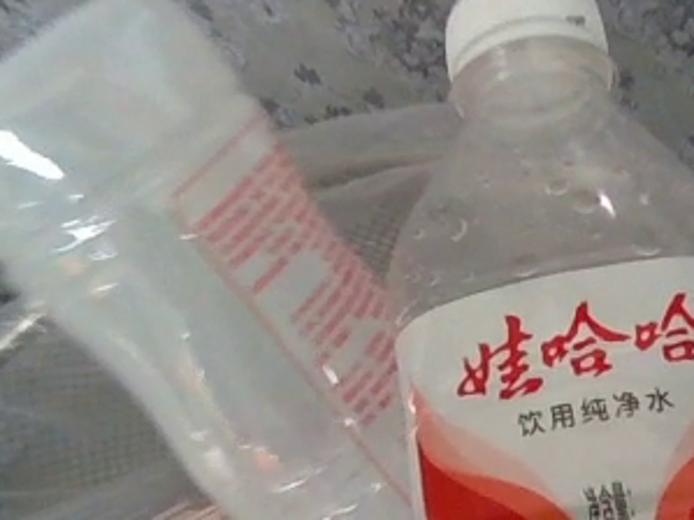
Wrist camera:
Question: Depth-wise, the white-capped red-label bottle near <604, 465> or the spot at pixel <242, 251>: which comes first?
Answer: white-capped red-label bottle near <604, 465>

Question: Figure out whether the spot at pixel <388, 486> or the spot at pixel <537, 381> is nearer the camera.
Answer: spot at pixel <537, 381>

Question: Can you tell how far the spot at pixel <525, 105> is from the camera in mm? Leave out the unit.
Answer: 162

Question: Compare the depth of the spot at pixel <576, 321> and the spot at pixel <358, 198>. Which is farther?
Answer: spot at pixel <358, 198>

